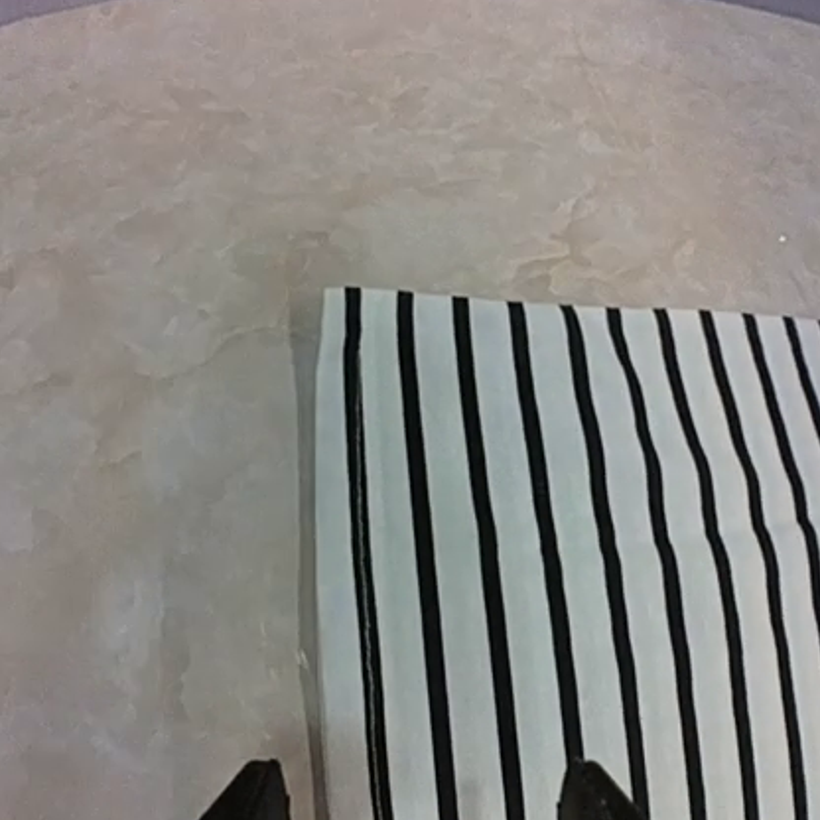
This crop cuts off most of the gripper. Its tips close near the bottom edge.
The black-and-white striped garment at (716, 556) is located 14.2 centimeters from the end effector's fingertips.
